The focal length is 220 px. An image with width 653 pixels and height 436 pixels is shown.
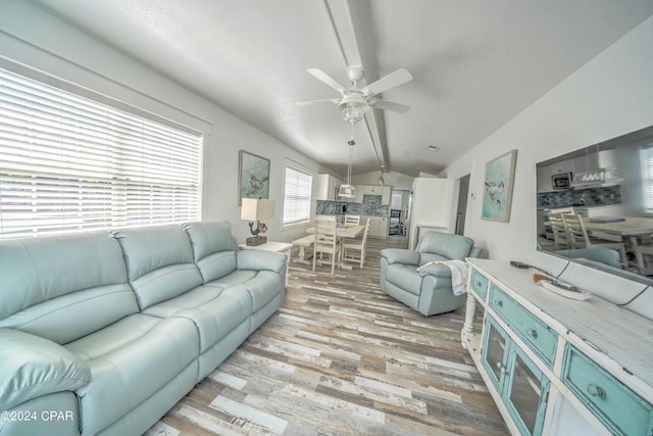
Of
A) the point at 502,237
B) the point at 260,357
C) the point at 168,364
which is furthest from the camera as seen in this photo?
the point at 502,237

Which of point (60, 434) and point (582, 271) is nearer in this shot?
point (60, 434)

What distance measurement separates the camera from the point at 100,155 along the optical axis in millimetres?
1814

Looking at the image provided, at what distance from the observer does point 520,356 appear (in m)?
1.23

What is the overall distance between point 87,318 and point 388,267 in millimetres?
2914

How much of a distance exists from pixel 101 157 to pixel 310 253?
409 centimetres

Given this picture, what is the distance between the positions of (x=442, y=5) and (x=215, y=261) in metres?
2.70

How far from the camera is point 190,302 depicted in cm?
174

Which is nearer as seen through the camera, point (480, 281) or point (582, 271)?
point (582, 271)

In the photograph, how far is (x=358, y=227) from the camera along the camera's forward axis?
214 inches

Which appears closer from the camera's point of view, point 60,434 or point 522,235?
point 60,434

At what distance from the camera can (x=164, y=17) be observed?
1.52 meters

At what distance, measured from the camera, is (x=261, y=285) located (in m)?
2.11

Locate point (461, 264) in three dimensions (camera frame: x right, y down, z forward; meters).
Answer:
(1.55, 0.54, 2.52)

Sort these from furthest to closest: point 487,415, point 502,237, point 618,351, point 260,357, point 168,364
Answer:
point 502,237 → point 260,357 → point 487,415 → point 168,364 → point 618,351

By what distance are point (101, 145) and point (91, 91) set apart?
0.40 meters

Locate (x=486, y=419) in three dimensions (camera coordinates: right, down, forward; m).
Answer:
(1.03, 1.29, 1.41)

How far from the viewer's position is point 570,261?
149 cm

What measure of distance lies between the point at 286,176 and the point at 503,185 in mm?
3722

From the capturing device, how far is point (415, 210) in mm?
5156

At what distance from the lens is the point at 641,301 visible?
3.62 ft

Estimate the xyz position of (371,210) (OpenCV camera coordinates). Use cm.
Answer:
(176, -28, 848)

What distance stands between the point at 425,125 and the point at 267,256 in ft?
9.18
